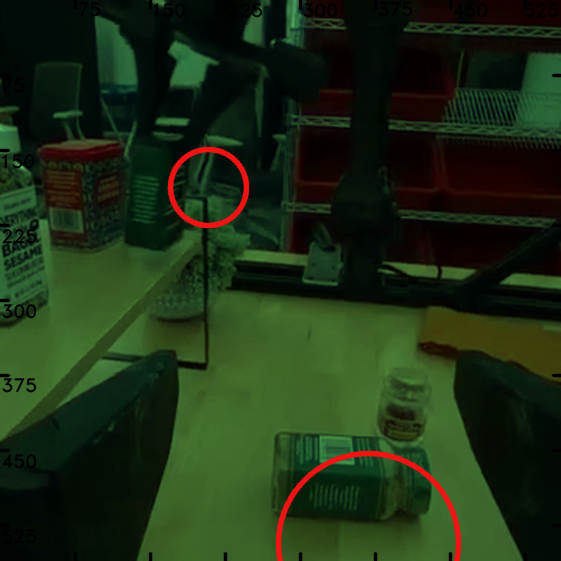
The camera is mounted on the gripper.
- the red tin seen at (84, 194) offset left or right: 15.6 cm left
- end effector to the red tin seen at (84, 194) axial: 29.0 cm
